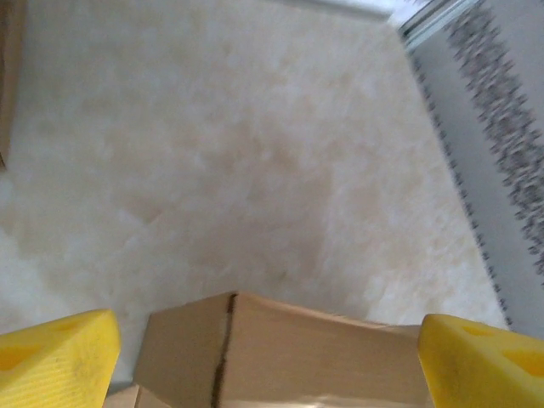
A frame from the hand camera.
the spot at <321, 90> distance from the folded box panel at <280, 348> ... 0.369 metres
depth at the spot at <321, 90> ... 0.443 metres
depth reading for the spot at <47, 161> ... 0.258 metres
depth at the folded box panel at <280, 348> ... 0.154 metres
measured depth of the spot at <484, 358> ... 0.067 metres
